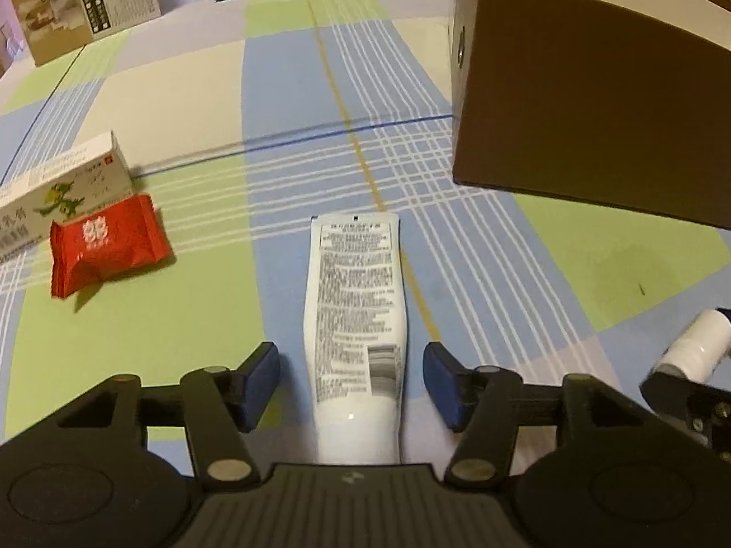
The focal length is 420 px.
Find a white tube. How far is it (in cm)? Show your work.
Location: (354, 318)
Edges: (303, 340), (407, 338)
Apparent span = sqrt((407 - 303)^2 + (340 - 338)^2) = 104 px
Real span: about 4.1 cm
Depth = focal length * real span / apparent span = 420 * 4.1 / 104 = 16.6 cm
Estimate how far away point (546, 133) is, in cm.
19.2
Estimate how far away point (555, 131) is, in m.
0.190
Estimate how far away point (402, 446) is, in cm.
14.4
